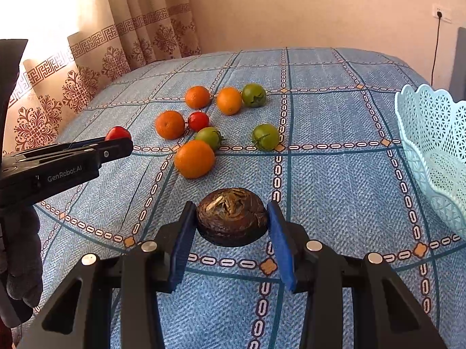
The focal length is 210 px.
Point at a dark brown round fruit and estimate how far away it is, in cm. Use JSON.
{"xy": [232, 216], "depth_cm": 10.4}
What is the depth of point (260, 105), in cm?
28.8
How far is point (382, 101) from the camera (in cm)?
24.6
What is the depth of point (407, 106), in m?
0.152
